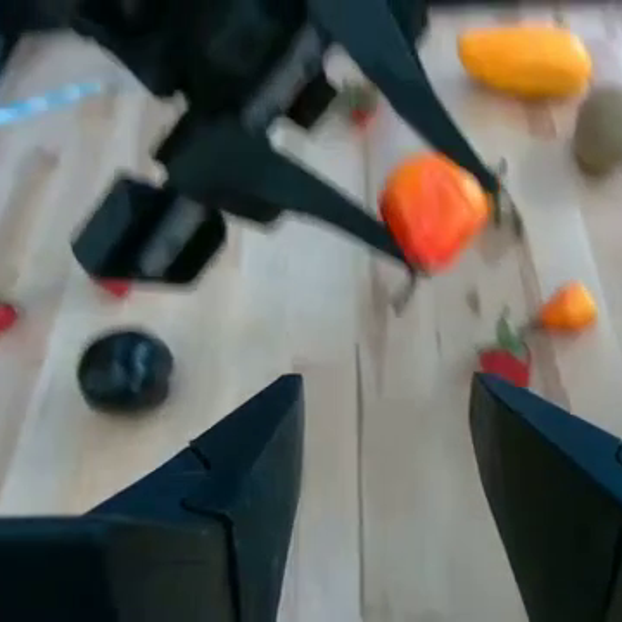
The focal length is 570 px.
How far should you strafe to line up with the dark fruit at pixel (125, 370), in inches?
5.7 to the left
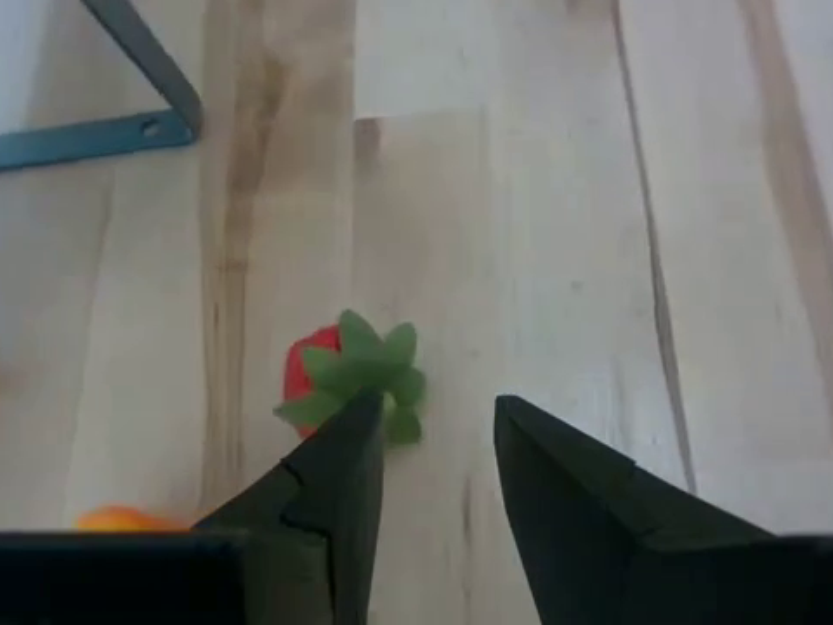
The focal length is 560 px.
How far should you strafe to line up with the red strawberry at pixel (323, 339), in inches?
1.1 to the left
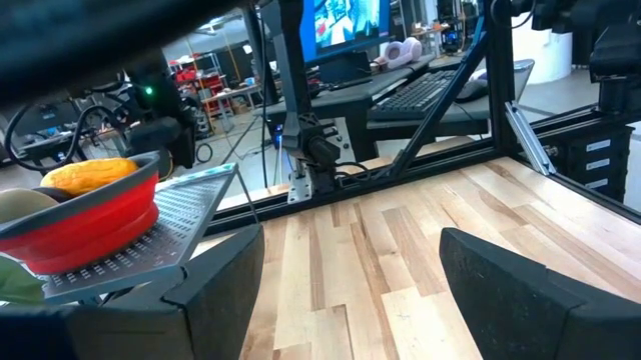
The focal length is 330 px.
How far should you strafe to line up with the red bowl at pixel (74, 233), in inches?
9.9 to the left
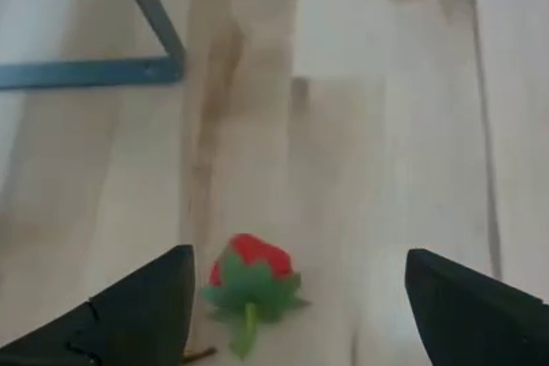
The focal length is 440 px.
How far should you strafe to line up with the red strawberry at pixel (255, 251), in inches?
0.5 to the left
